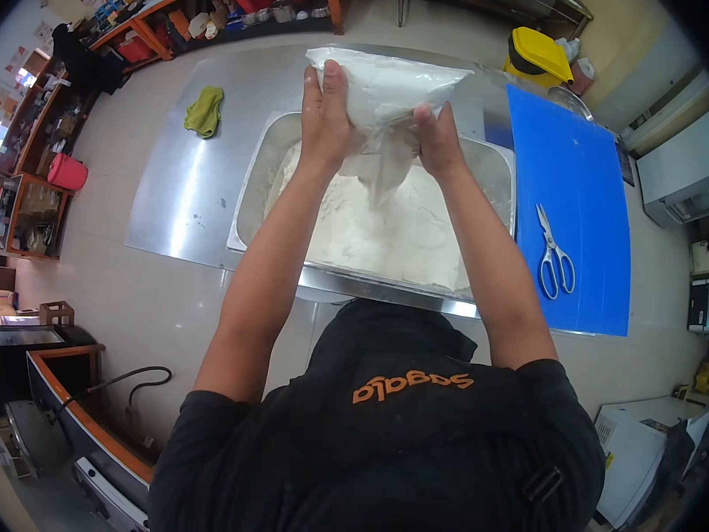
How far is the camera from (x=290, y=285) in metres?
0.321

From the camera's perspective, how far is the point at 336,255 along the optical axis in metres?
0.603

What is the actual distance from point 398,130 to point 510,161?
0.329 m

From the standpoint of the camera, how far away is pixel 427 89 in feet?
0.688

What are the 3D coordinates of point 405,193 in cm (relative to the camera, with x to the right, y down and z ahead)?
(11.9, -16.7, 60.6)

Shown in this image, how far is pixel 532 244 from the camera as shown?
0.476 m

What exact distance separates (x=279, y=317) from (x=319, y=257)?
0.302 m

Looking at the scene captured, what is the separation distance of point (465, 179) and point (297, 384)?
0.299 meters

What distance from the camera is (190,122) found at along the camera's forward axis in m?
0.655

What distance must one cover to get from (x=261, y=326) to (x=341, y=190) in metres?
0.402

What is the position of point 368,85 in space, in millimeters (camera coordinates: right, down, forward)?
(15, -171, 217)

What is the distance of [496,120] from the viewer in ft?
2.114

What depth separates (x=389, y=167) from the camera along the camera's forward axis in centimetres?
32.3

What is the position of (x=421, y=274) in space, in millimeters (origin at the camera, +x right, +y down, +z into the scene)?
(147, 19, 584)

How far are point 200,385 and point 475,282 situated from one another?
355 mm

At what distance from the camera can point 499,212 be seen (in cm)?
49.5

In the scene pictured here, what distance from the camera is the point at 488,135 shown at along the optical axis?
24.69 inches
